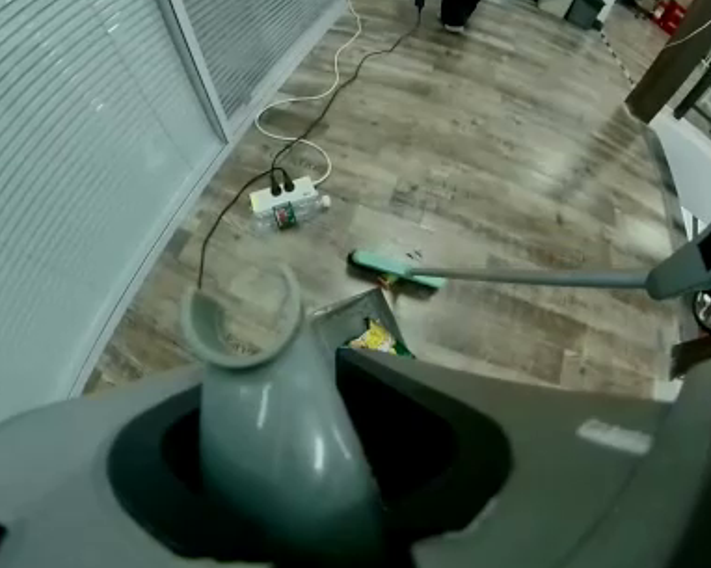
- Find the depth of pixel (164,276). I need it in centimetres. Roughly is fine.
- Around 76 centimetres.
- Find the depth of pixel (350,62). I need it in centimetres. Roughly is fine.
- Around 108 centimetres.
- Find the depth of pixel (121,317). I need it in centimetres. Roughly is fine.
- Around 71 centimetres.
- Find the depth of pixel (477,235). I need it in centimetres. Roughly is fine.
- Around 89 centimetres.
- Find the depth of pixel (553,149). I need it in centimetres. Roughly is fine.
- Around 104 centimetres.
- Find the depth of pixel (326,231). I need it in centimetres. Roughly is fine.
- Around 85 centimetres.
